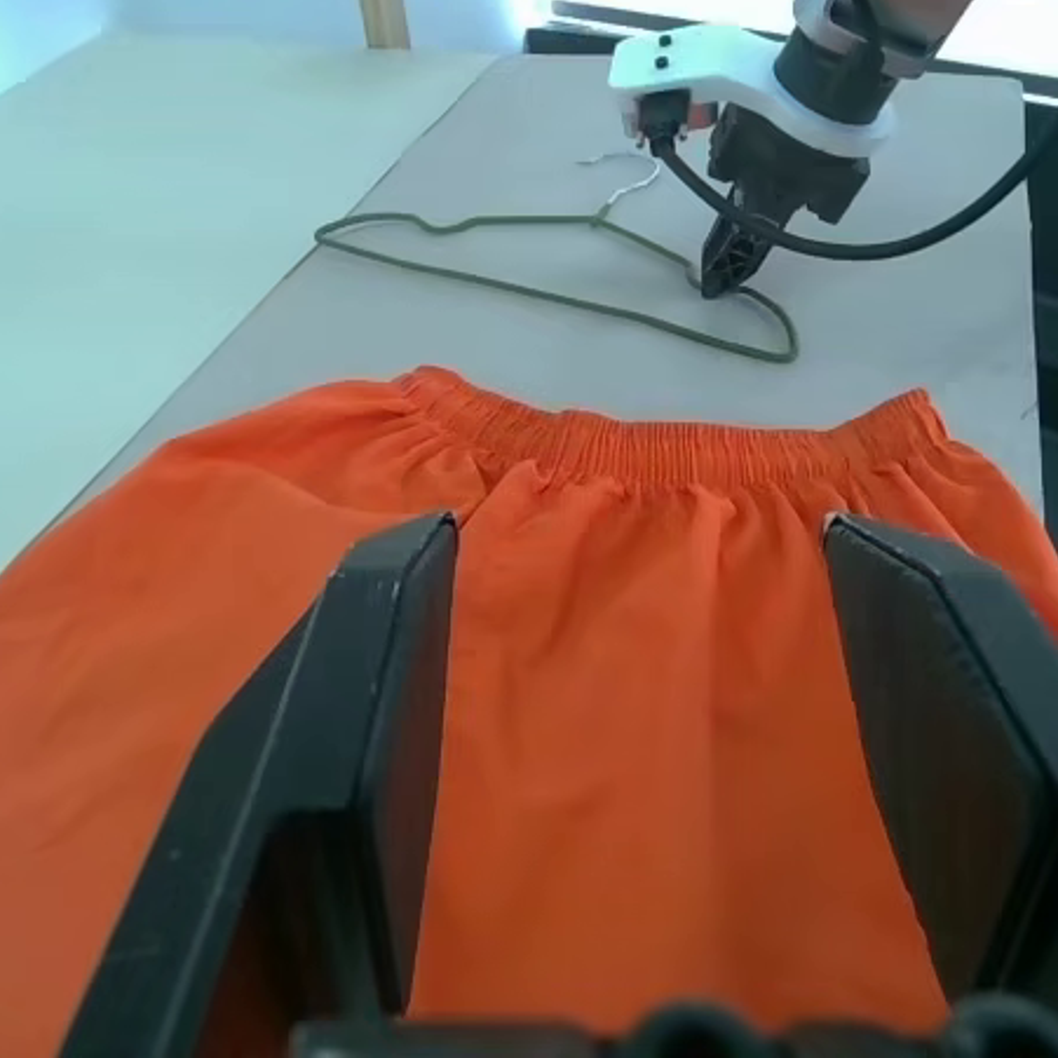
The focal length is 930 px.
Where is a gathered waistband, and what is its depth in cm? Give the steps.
Position in the image: (580, 446)
Edge pixels: (431, 421), (934, 443)
Span in pixels = sqrt((934 - 431)^2 + (443 - 421)^2) = 503 px
Real span: about 21.7 cm
Depth = focal length * real span / span in pixels = 930 * 21.7 / 503 = 40.1 cm
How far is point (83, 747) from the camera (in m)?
0.312
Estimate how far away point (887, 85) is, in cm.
38.9
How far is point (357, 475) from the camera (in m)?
0.399
